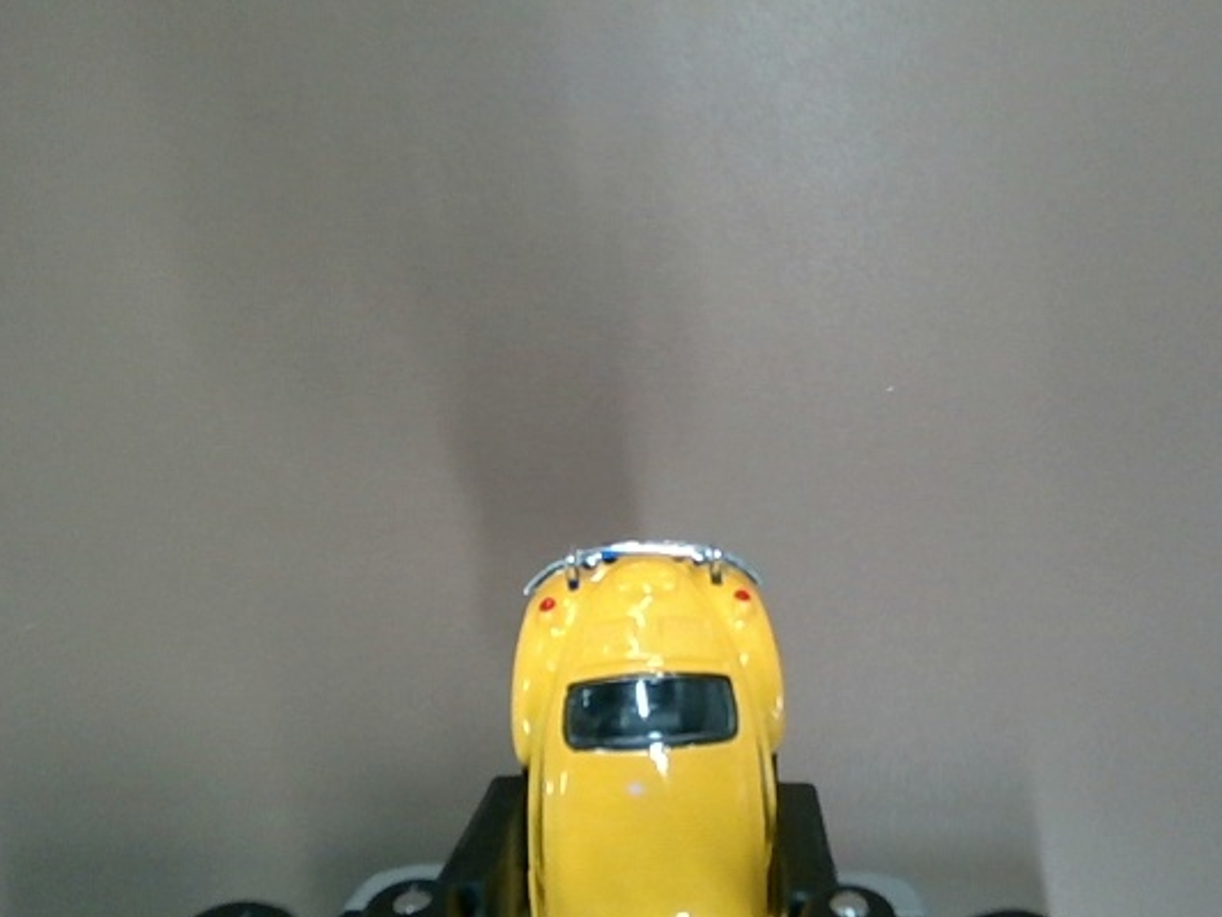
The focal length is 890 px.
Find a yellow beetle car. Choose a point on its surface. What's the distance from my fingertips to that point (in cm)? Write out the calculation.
Where the fingertips would meet: at (659, 832), depth: about 16.4 cm
Yellow beetle car: at (648, 679), depth: about 14.0 cm
Forward = object depth - fingertip depth = 14.0 - 16.4 = -2.4 cm
Right of the fingertips: about 0.0 cm
Down from the fingertips: about -3.3 cm
Straight-line distance = sqrt(forward^2 + right^2 + down^2) = sqrt((-2.4)^2 + 0.0^2 + (-3.3)^2) = 4.1 cm
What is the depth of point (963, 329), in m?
0.27
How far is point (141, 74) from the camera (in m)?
0.26
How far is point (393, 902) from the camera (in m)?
0.12
